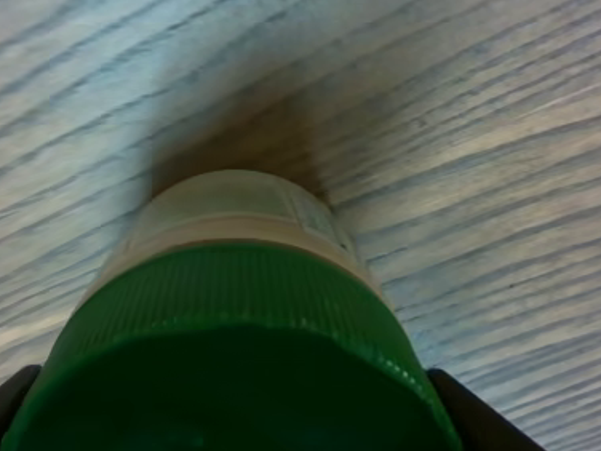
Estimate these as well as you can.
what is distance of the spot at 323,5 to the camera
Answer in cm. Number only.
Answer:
13.2
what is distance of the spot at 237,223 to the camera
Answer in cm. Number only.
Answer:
9.3
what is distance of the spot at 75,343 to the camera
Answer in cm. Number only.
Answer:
6.8
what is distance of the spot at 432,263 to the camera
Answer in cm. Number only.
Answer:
15.7
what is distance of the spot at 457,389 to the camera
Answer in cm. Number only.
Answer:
8.6
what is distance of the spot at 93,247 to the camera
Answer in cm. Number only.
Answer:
14.7
